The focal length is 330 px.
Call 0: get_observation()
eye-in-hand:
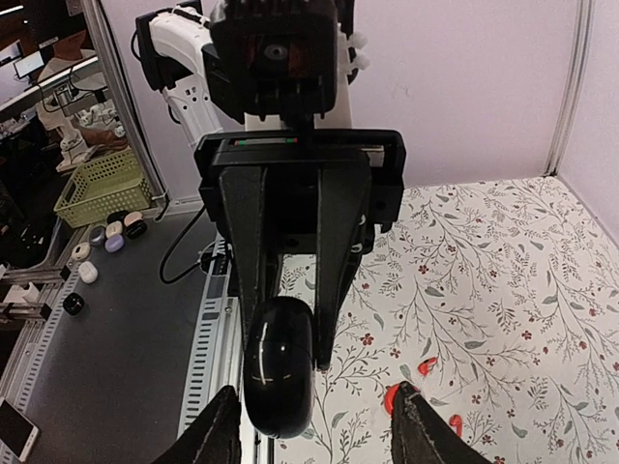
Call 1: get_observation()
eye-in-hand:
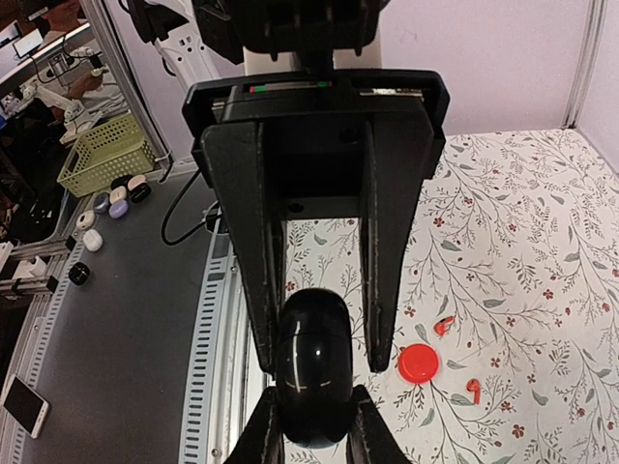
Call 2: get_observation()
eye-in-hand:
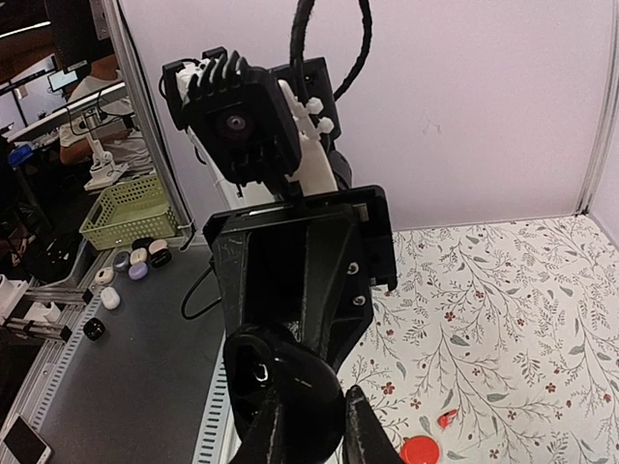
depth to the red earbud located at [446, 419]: 364 mm.
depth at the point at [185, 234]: 778 mm.
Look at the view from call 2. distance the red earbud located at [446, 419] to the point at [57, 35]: 1013 mm.
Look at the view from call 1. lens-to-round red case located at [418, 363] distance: 350 mm.
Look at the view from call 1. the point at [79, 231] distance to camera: 646 mm.
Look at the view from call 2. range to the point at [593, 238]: 562 mm.
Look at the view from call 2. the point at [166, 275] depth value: 676 mm.
